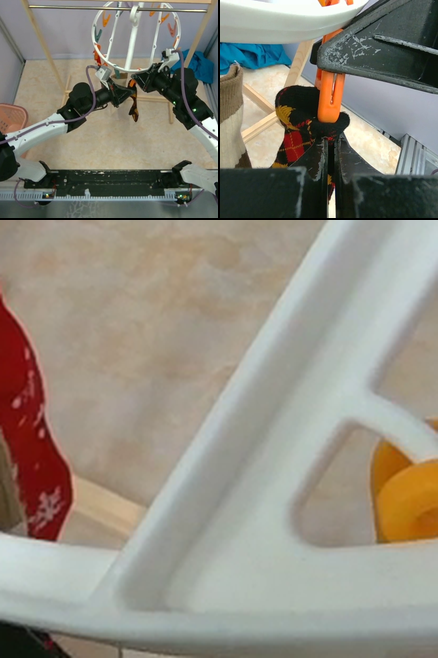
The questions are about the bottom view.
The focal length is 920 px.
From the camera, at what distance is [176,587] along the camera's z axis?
0.330ft

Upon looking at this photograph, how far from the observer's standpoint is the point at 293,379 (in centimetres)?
10.0

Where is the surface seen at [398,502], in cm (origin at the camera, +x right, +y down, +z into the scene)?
(1.7, 0.6, 10.2)

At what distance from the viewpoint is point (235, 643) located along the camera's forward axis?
0.098 m

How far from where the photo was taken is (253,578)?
0.100 m

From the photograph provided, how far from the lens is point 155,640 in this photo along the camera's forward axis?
0.098m

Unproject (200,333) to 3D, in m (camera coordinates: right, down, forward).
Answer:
(-0.016, -0.071, 0.635)

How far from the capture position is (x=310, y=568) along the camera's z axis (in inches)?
3.93

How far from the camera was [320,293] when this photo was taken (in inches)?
3.86

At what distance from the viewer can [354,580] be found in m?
0.098

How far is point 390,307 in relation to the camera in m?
0.100

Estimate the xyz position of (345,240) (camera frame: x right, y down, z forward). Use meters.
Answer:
(0.012, -0.020, 0.097)
